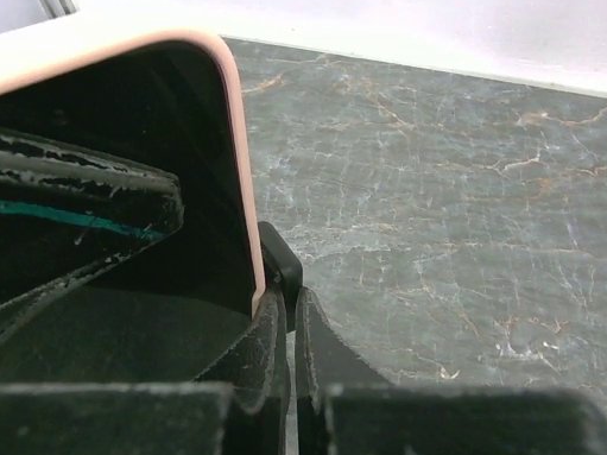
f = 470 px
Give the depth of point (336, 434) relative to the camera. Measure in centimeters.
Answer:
~3.5 cm
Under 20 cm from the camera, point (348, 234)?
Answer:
no
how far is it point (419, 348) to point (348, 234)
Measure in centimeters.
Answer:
~10.9 cm
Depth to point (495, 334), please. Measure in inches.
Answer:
~12.4 in
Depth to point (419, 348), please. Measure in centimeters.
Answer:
~31.4 cm
